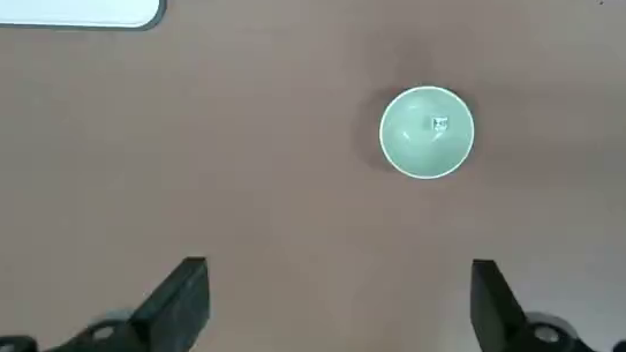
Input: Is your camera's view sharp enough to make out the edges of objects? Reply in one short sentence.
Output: Yes, the edges of objects are reasonably clear, though the image is slightly soft.
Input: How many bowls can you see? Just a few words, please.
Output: Just one bowl.
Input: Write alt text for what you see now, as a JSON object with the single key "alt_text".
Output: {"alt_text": "A pale green bowl with a white rim on a plain brownish surface, with two black gripper fingers at the bottom and the corner of a white object with a grey edge at the top left."}
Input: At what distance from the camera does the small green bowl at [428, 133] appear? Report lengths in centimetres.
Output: 61.4 cm or so.
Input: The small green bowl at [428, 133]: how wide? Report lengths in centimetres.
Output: About 12.4 cm across.
